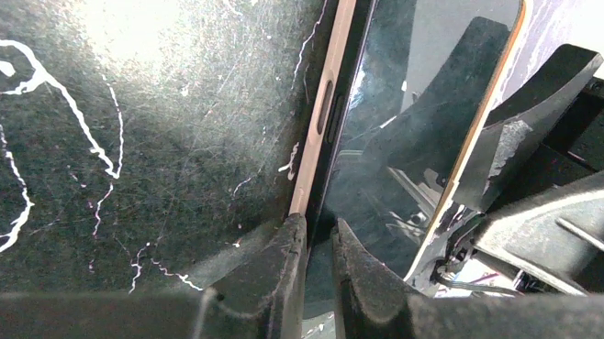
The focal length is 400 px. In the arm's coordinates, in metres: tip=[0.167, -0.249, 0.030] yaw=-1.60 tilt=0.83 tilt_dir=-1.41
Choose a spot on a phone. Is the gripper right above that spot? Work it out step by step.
Phone: at (434, 7)
Spot straight below the gripper: (315, 221)
Error right in the image ≈ 0.049 m
Error up in the image ≈ 0.068 m
Image right, in the arm's axes = (cos(yaw), sin(yaw)) = (cos(-1.60), sin(-1.60)) = (-0.029, -1.000)
Image up, in the arm's axes = (-sin(yaw), cos(yaw)) = (1.000, -0.029)
Move = error right * image right + error up * image up = 0.049 * (-0.029, -1.000) + 0.068 * (1.000, -0.029) = (0.067, -0.051) m
Goal = tip + move = (0.167, -0.249) + (0.067, -0.051) = (0.234, -0.300) m
Length of the move = sqrt(0.067^2 + (-0.051)^2) = 0.084 m
Lined up (within 0.02 m)? 0.084 >= 0.02, so no
